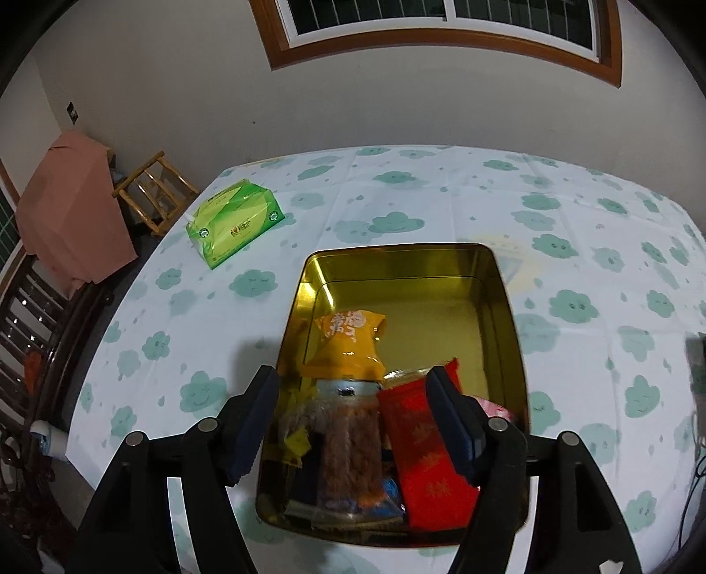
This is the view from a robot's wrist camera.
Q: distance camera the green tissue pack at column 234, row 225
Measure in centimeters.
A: Looks like 34.2 centimeters.
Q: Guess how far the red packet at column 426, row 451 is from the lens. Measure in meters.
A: I'd say 0.143 meters.
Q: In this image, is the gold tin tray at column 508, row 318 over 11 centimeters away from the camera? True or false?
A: true
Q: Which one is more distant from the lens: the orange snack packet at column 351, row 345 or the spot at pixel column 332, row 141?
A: It's the spot at pixel column 332, row 141.
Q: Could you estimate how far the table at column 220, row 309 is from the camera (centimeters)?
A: Its depth is about 30.7 centimeters.
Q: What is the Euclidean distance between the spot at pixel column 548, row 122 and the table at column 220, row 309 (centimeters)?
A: I get 131.3 centimeters.
